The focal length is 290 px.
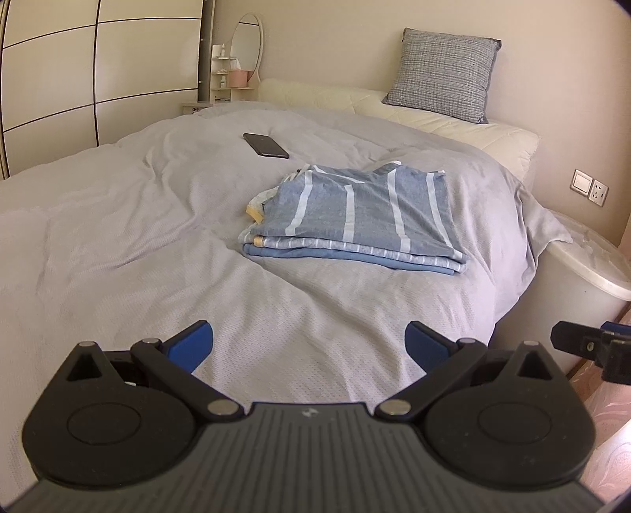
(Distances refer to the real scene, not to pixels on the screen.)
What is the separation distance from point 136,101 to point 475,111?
1.938 m

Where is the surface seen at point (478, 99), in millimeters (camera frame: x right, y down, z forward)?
(584, -558, 813)

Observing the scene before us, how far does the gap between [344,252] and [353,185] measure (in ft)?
0.605

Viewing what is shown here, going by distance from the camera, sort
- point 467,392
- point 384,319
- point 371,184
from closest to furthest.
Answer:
point 467,392
point 384,319
point 371,184

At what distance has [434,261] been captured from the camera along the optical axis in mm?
385

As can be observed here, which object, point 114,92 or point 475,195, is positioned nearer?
point 475,195

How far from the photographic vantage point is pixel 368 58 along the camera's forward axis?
1110mm

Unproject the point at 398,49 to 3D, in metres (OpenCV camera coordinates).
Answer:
(0.367, -0.899, 1.002)

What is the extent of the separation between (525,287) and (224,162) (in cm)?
78.8

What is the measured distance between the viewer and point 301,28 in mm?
1244

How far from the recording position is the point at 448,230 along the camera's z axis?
442mm

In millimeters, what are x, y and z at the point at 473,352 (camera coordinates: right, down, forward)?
(52, 31, 82)

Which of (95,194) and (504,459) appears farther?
(95,194)

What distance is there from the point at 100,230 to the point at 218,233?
0.234 m

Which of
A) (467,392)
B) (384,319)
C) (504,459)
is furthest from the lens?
(384,319)

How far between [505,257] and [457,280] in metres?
0.241

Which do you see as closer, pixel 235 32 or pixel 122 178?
pixel 122 178

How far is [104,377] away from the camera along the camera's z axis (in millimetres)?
62

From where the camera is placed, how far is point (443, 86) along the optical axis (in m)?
0.857

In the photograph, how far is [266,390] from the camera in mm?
227

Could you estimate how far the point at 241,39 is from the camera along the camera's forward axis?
1.511 m

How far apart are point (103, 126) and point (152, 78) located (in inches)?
18.18

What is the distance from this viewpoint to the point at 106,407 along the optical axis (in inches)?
2.01
